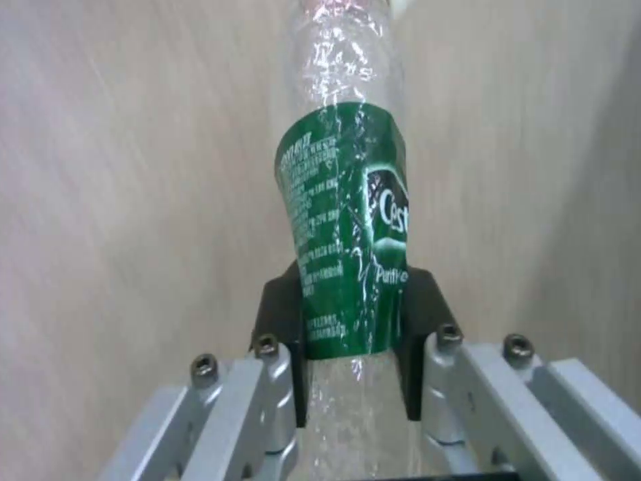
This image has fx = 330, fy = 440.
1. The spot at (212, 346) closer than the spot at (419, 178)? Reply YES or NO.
YES
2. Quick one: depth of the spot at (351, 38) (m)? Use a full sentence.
Relative to the camera, the spot at (351, 38) sits at a depth of 0.104 m.
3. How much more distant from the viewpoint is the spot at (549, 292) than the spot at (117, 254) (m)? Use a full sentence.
The difference in camera distance, the spot at (549, 292) minus the spot at (117, 254), is 0.068 m.
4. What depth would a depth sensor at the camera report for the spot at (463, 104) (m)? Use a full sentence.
From the lens, the spot at (463, 104) is about 0.265 m away.
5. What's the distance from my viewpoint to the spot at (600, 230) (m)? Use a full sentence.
The spot at (600, 230) sits 0.270 m from the camera.
